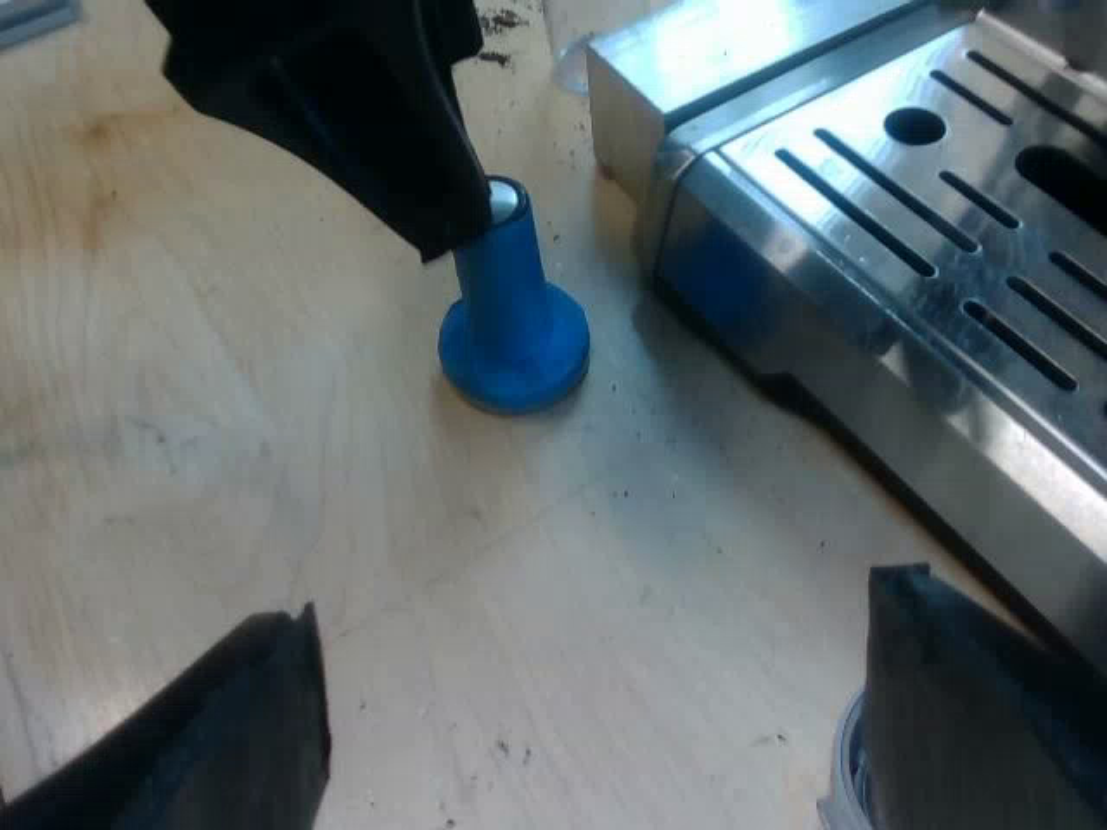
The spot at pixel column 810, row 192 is 57 mm above the table.
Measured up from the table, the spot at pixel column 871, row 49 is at 53 mm.
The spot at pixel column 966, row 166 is 57 mm above the table.
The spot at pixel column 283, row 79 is 144 mm above the table.
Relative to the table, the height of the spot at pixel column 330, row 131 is 128 mm.
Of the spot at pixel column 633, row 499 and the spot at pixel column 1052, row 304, the spot at pixel column 633, row 499 is lower.
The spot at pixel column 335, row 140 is 126 mm above the table.
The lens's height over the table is 269 mm.
